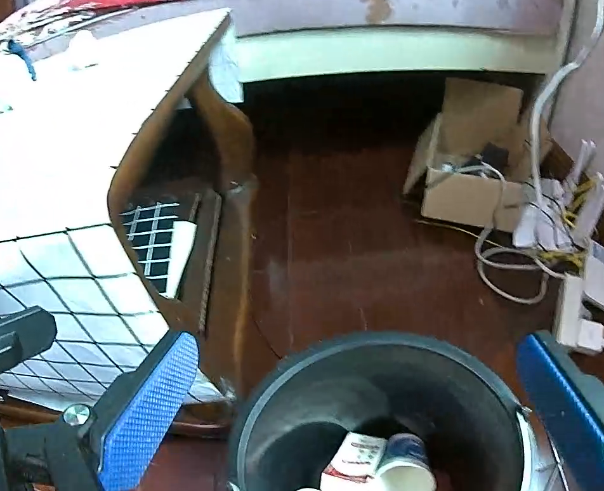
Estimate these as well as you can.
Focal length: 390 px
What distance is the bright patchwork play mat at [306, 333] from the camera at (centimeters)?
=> This image doesn't seem to have a bright patchwork play mat in it.
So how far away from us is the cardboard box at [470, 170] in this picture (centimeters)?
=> 72.8 cm
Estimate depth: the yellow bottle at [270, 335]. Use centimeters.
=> The camera can't see the yellow bottle from here.
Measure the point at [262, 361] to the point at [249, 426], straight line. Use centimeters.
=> 30.8 cm
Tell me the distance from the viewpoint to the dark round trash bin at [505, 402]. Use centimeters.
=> 27.3 cm
